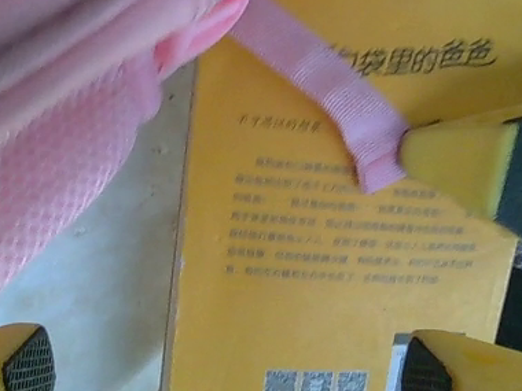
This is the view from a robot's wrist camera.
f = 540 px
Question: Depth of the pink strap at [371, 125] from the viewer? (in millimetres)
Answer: 200 mm

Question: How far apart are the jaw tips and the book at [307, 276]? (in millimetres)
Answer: 124 mm

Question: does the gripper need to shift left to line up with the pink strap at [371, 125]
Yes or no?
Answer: no

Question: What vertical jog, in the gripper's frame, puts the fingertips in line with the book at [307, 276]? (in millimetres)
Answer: down: 64 mm

